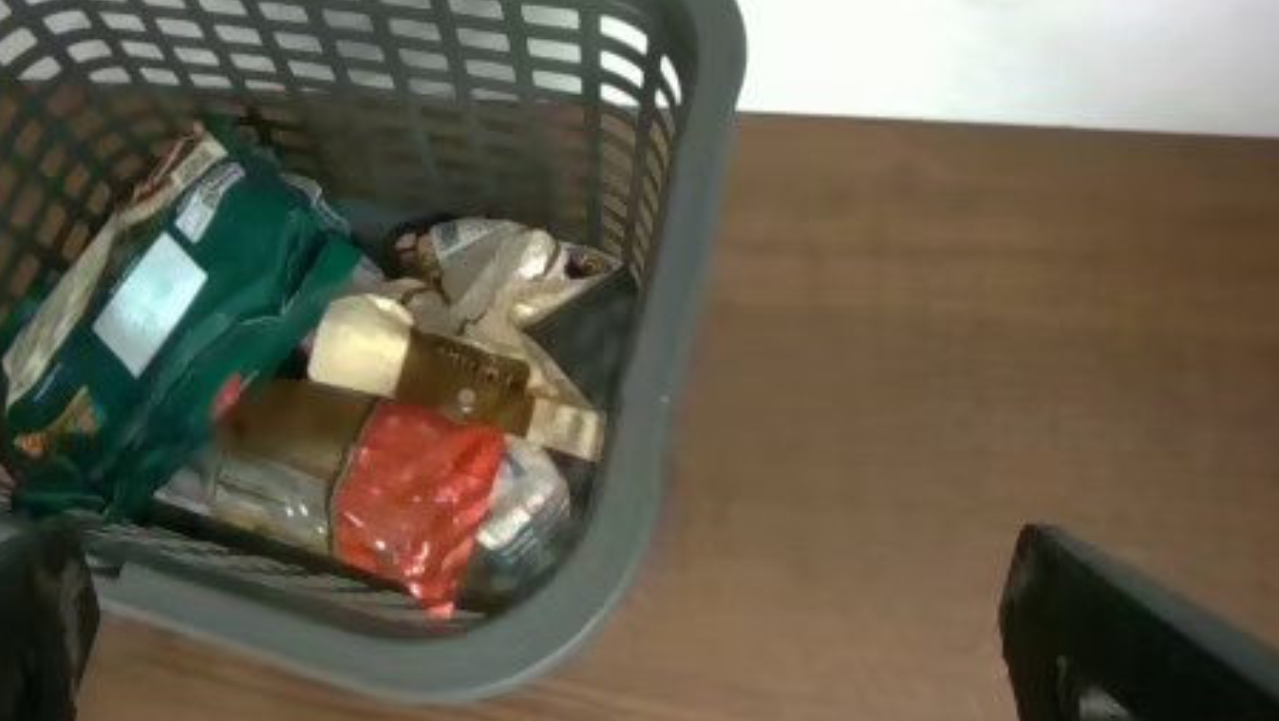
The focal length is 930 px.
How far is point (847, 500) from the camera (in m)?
0.54
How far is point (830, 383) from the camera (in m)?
0.58
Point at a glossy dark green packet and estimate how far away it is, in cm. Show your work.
Position in the image: (220, 263)
Opposite edges: (16, 474), (295, 189)
Apparent span = sqrt((295 - 16)**2 + (474 - 189)**2) = 399 px
Physical span ~ 20.3 cm
Distance from the camera = focal length * physical span / apparent span = 930 * 20.3 / 399 = 47.3 cm
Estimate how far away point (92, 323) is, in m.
0.46
